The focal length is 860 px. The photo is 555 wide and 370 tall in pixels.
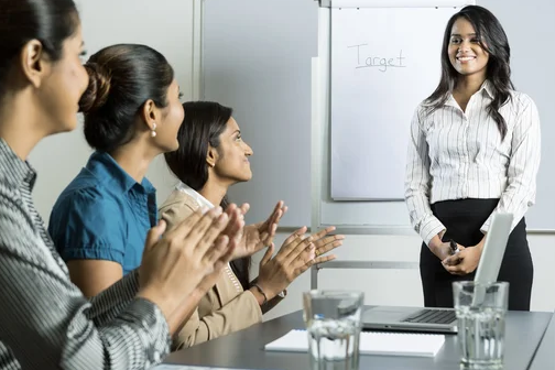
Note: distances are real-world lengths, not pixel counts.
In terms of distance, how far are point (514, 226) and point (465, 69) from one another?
0.58m

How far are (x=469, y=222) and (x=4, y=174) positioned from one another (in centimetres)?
210

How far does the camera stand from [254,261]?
4.16 metres

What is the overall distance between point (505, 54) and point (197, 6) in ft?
5.65

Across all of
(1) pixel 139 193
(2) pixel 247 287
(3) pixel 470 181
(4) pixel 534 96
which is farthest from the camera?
(4) pixel 534 96

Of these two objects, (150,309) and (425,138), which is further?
(425,138)

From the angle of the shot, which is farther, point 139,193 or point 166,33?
point 166,33

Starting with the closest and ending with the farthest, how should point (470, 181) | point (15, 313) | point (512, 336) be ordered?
point (15, 313) → point (512, 336) → point (470, 181)

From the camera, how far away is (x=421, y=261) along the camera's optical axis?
124 inches

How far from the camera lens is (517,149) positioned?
2.99 metres

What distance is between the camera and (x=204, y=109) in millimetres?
2704

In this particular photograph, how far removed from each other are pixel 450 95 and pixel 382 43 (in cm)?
76

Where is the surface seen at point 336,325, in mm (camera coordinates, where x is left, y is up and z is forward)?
(-77, -183, 1122)

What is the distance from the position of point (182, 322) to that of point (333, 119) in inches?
98.6

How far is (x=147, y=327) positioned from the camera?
111 centimetres

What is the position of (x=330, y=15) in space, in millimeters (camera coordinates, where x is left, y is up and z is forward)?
(-236, 747, 3797)

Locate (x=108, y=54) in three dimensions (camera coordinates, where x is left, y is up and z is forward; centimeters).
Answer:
(40, 31, 203)

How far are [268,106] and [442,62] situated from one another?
3.73 ft

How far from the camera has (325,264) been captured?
386 centimetres

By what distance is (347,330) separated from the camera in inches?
44.2

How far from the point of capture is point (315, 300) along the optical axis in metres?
1.13

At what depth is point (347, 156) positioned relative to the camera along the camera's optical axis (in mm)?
3822

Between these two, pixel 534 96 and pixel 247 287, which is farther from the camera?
pixel 534 96
